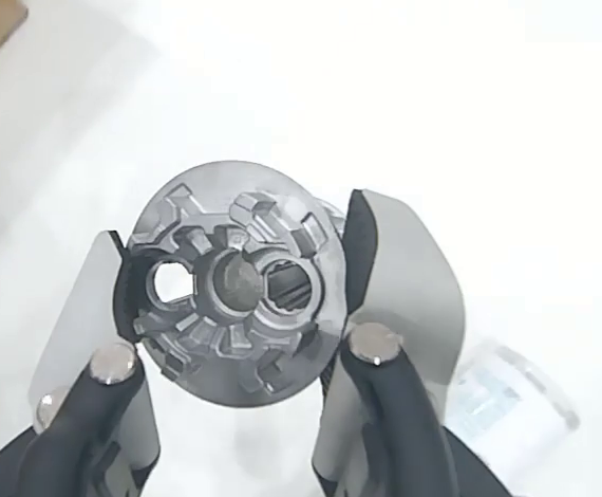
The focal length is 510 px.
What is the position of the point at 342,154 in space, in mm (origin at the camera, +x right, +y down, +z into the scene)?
(19, -41, 246)

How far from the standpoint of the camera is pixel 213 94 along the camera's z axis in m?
0.259

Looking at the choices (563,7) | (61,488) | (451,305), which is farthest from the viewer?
(563,7)

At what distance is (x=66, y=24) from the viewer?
0.277 metres

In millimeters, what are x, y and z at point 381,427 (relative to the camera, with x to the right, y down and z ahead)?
(12, 27, 78)

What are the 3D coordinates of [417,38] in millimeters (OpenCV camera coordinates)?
(58, -101, 252)

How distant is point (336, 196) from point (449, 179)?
0.053 meters

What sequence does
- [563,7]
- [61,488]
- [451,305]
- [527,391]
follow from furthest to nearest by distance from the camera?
[563,7], [527,391], [451,305], [61,488]

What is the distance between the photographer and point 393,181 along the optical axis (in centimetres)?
24.2

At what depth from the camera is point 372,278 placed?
0.095 meters

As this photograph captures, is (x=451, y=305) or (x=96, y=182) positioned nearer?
(x=451, y=305)

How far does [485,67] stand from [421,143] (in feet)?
0.163

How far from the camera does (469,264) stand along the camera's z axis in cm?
23.2

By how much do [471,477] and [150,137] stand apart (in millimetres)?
226

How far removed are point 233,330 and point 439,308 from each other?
4.2cm

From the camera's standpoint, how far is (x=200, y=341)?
10.9cm

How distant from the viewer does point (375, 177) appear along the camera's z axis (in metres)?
0.243

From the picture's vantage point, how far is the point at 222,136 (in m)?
0.255

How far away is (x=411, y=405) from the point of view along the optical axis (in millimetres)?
79

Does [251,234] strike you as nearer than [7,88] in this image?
Yes

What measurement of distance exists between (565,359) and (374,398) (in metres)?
0.174

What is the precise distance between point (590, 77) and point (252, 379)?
0.729ft

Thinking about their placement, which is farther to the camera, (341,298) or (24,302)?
(24,302)
